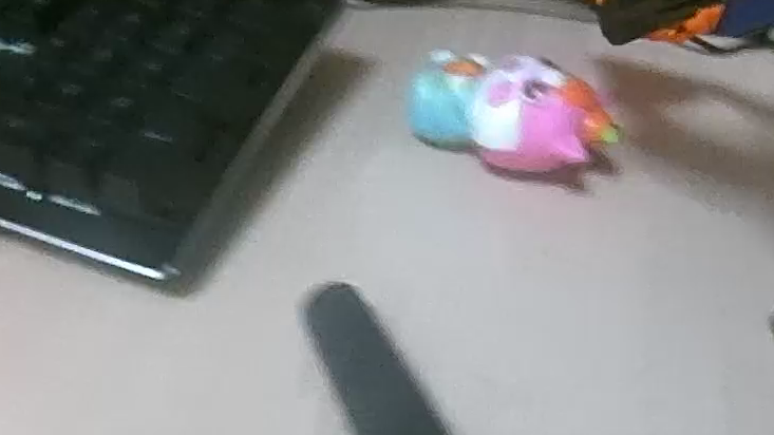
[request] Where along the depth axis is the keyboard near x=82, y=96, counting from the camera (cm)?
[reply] About 21.2 centimetres.
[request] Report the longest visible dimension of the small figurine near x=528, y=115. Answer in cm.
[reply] It comes to about 6.9 centimetres.
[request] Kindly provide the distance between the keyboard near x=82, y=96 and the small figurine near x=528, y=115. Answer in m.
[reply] 0.140 metres
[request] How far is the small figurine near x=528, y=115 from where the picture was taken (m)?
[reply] Its depth is about 0.251 metres.
